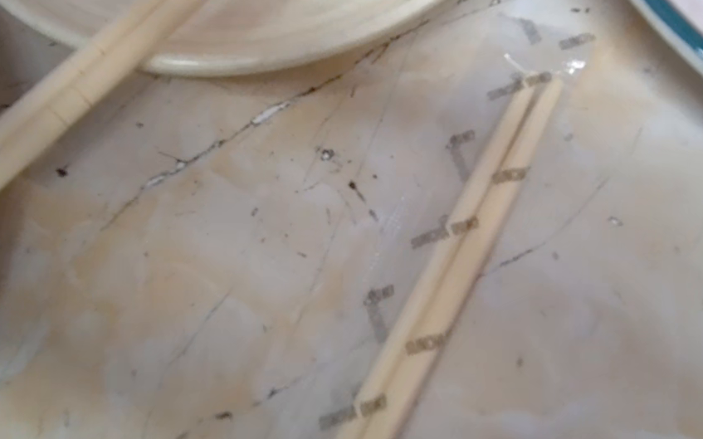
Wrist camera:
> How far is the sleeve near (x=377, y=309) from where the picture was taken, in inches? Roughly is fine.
5 in
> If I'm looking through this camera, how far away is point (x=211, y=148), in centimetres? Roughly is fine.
13 cm
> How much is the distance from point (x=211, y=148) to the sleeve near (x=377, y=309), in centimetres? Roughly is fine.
5 cm
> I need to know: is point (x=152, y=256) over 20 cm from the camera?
no
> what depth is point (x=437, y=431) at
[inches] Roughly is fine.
4 in
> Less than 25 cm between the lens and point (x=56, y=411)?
yes
